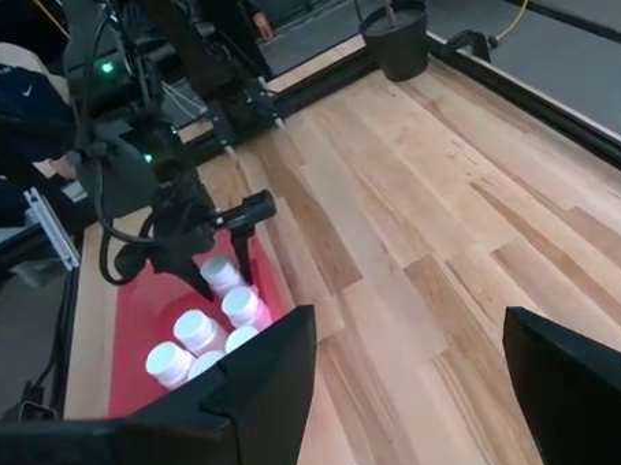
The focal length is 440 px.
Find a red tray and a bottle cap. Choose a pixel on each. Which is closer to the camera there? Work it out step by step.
Red tray: pixel (157, 296), depth ≈ 59.4 cm
Bottle cap: pixel (240, 305), depth ≈ 46.3 cm
Comparison: 46.3 < 59.4
Closer: bottle cap
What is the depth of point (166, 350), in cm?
45.3
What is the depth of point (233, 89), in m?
0.793
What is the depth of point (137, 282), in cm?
57.2
